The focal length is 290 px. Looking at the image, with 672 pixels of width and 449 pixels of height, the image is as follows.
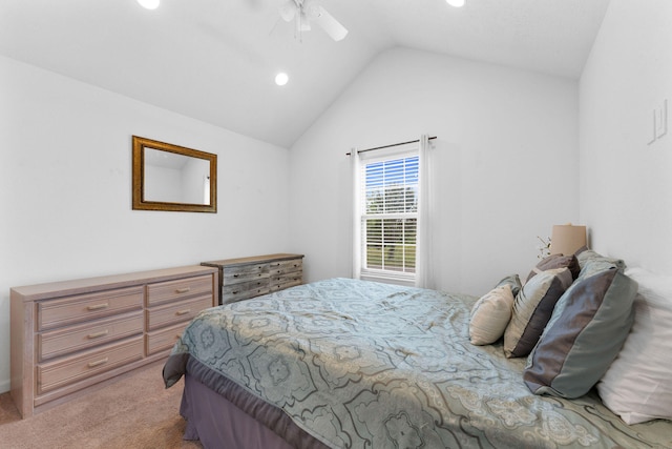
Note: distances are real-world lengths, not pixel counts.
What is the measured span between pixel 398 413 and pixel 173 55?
314cm

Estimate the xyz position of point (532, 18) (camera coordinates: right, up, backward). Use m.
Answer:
(1.32, 1.38, -1.97)

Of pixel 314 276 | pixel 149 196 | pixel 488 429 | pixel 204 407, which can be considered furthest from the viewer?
pixel 314 276

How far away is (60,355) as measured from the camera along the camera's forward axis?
6.68 ft

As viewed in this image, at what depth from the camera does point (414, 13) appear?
262cm

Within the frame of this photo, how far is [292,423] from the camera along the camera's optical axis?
1.17 m

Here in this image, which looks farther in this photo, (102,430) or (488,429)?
(102,430)

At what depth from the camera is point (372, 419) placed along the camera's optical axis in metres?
1.02

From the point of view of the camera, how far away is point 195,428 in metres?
1.66

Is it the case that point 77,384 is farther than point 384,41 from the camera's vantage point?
No

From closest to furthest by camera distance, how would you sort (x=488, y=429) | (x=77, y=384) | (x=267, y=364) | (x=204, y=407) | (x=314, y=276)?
(x=488, y=429)
(x=267, y=364)
(x=204, y=407)
(x=77, y=384)
(x=314, y=276)

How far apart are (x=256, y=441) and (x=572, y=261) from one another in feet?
5.73

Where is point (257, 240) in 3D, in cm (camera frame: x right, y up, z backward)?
(-109, -22, -406)

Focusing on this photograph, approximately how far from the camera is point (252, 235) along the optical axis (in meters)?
3.99

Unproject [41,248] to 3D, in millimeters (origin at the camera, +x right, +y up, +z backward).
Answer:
(-2285, -187, -2271)

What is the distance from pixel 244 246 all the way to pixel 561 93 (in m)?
3.75

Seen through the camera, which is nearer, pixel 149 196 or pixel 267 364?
pixel 267 364

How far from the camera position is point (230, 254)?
146 inches

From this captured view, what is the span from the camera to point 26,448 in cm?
163

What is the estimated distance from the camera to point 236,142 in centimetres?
377

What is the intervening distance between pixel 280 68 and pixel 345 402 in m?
3.21

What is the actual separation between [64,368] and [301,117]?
346cm

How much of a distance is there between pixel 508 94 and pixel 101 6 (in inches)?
135
